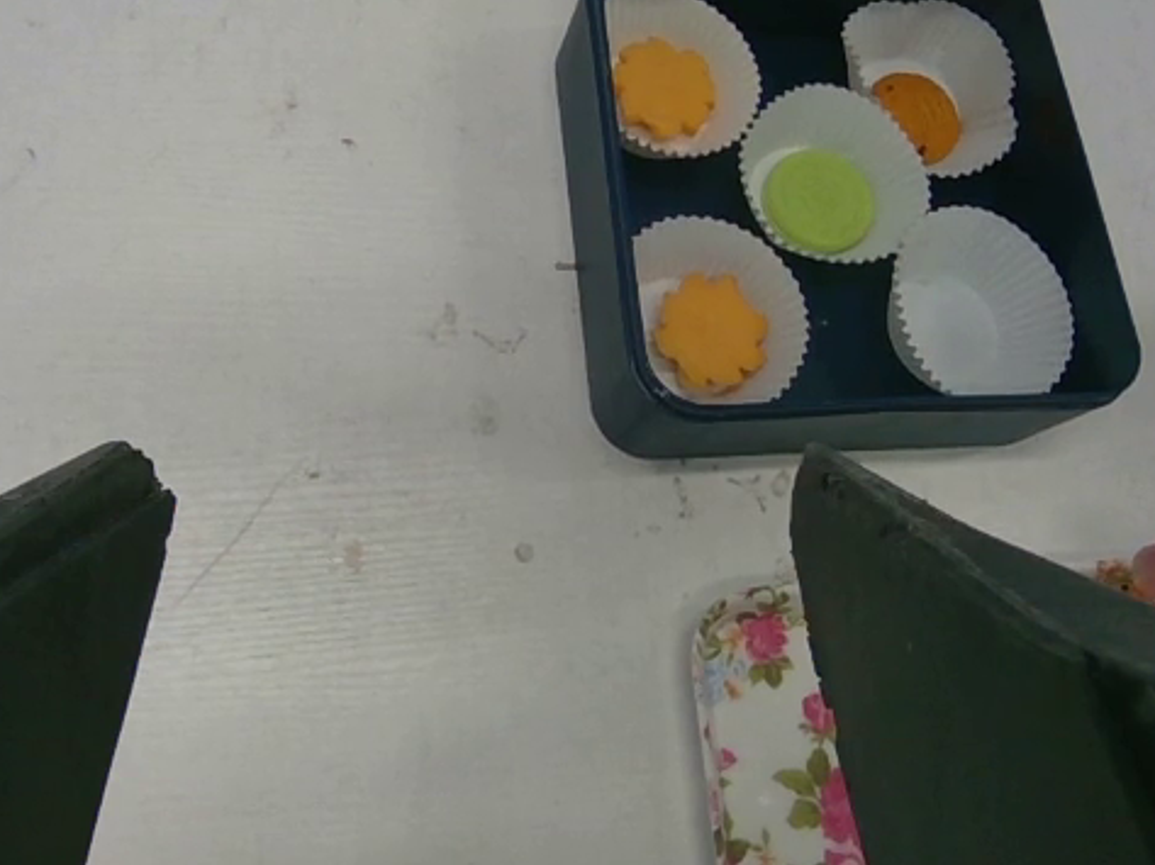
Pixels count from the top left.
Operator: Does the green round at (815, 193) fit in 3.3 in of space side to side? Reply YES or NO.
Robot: YES
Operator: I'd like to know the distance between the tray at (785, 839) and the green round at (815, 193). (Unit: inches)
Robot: ~9.3 in
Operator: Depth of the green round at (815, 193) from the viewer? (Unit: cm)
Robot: ~42.0 cm
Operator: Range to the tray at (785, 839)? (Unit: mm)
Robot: ~342 mm
